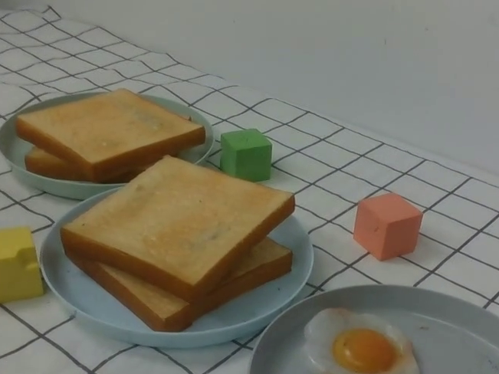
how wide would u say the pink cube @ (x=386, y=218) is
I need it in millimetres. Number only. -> 48
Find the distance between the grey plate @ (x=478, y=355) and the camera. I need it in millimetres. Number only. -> 442
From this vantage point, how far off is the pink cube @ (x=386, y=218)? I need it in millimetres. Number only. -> 510
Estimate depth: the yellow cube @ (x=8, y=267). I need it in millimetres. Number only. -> 443
